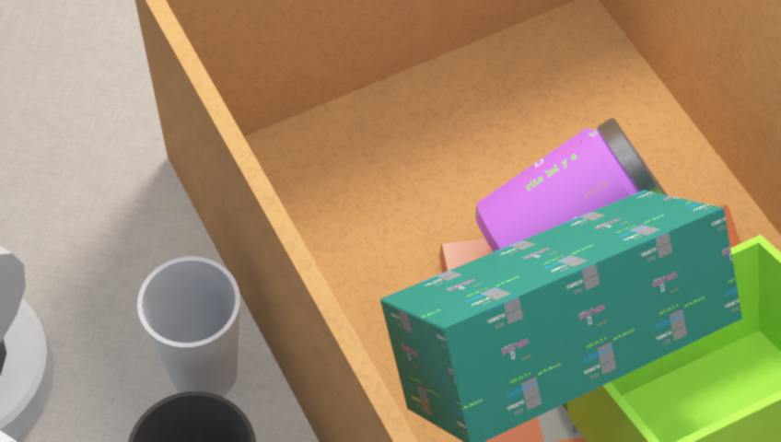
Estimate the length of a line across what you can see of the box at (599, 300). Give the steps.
Physical span ≈ 20.7 cm
Edges: (400, 383), (729, 247)
Span in the image = √((729 - 400)² + (383 - 247)²) = 356 px
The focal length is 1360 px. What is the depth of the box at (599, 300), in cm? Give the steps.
Depth = focal length × physical span / span in the image = 1360 × 20.7 / 356 = 79.1 cm
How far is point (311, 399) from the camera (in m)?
0.91
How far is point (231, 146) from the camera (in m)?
0.81
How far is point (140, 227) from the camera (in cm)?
103.8
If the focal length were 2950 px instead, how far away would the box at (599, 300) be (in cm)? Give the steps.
Depth = focal length × physical span / span in the image = 2950 × 20.7 / 356 = 171.5 cm
